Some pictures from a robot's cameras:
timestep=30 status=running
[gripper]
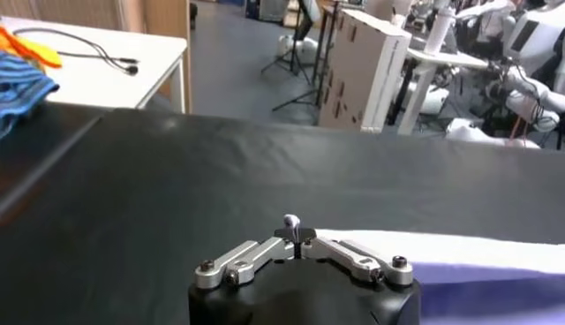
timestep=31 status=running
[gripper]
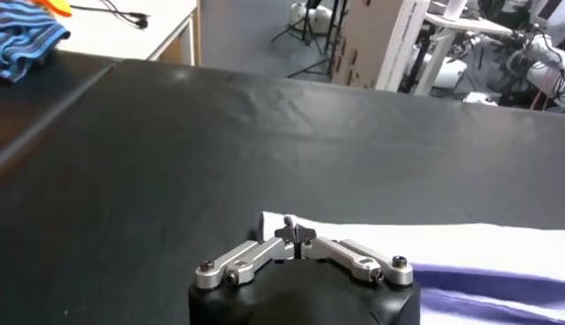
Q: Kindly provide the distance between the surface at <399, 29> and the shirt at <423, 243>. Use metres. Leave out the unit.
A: 1.12
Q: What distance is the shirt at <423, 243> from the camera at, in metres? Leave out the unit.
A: 0.29
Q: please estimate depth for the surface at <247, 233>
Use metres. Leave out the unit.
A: 0.29
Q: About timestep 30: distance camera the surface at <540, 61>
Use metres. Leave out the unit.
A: 1.64
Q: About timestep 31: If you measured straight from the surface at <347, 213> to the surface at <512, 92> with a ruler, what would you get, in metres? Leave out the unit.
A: 2.25
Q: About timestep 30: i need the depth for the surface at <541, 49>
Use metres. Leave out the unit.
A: 1.61
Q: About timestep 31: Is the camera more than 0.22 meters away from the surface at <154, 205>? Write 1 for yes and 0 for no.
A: 1
